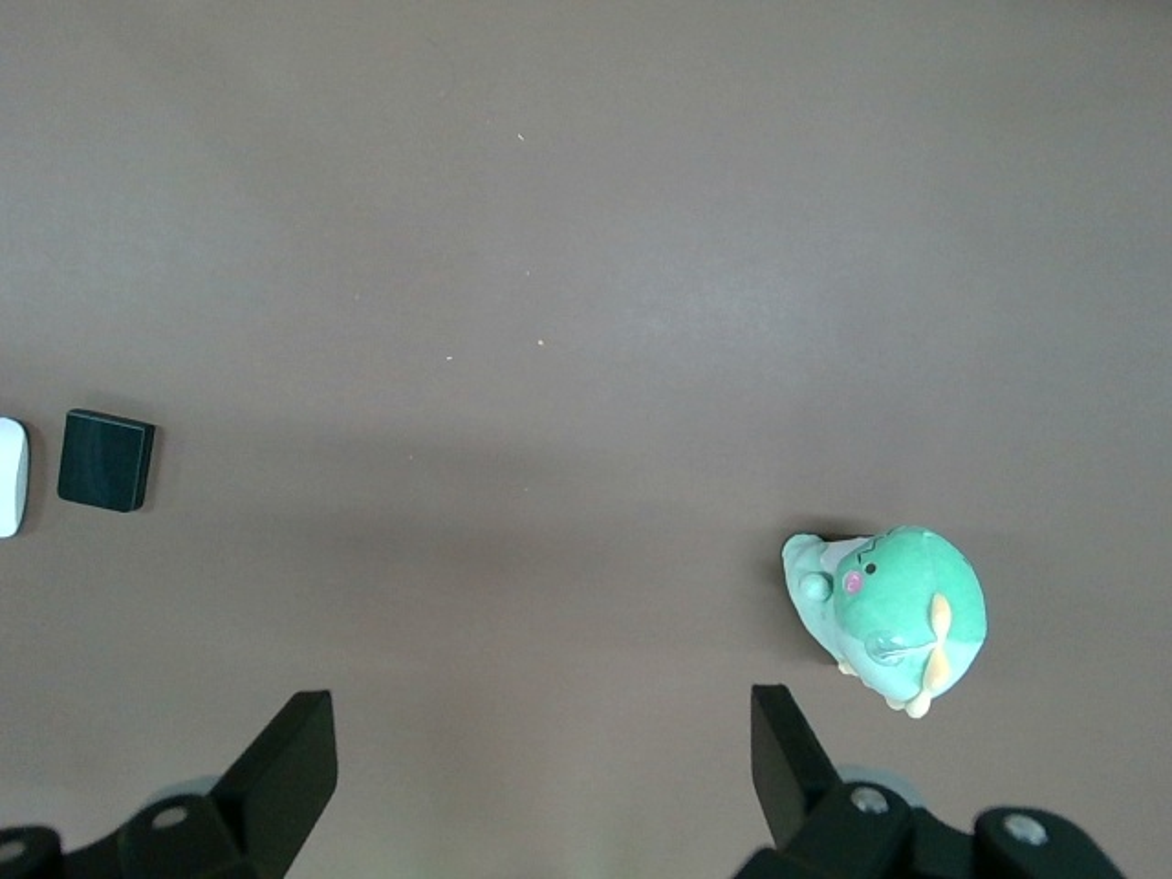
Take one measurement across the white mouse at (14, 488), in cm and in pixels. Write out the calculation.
Actual size ≈ 10.4 cm
Opposite edges: (14, 422), (14, 533)
Size in pixels = 533 − 422 = 111 px
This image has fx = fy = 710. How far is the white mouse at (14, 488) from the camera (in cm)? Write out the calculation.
Depth = focal length × actual size ÷ size in pixels = 710 × 10.4 ÷ 111 = 66.5 cm
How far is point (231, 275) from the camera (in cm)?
63.4
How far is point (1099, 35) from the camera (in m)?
0.597
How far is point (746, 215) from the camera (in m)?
0.620
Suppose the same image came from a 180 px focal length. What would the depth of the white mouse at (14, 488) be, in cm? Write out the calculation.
Depth = focal length × actual size ÷ size in pixels = 180 × 10.4 ÷ 111 = 16.9 cm
